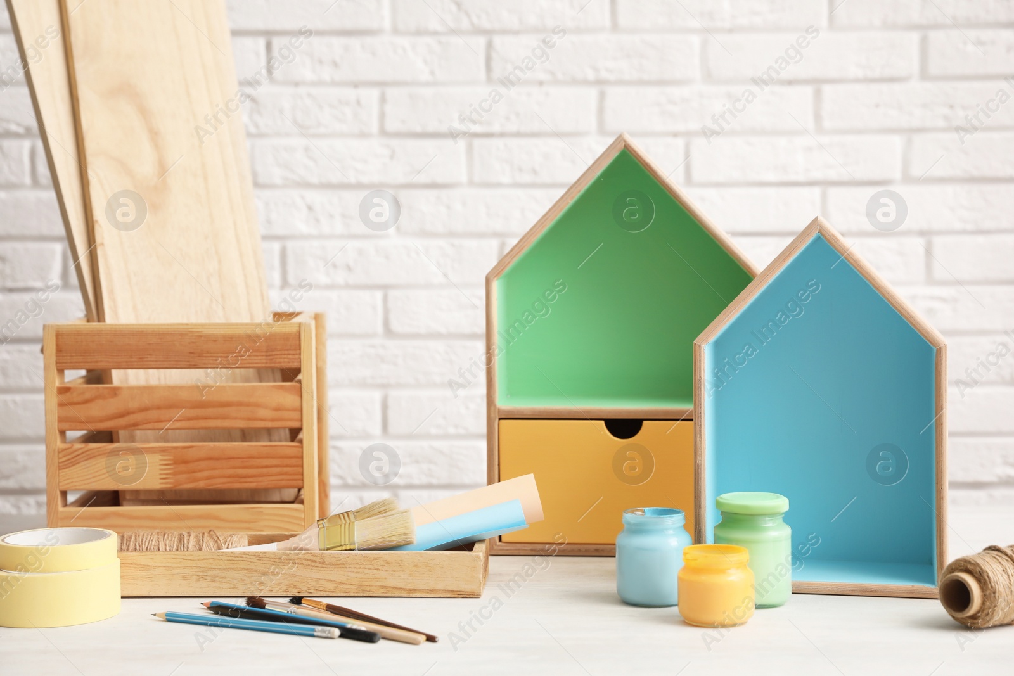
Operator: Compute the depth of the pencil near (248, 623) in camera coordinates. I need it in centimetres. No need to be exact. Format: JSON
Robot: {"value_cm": 122}
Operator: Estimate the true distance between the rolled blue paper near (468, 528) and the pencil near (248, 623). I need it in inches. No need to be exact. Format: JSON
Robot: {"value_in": 10}
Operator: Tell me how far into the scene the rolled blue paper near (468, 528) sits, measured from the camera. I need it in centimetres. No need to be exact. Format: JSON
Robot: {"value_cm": 136}
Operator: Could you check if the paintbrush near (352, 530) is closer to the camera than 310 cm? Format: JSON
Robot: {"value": true}
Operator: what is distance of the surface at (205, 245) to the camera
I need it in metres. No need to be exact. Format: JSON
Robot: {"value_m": 1.61}
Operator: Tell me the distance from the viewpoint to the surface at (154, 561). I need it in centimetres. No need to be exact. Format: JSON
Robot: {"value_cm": 131}
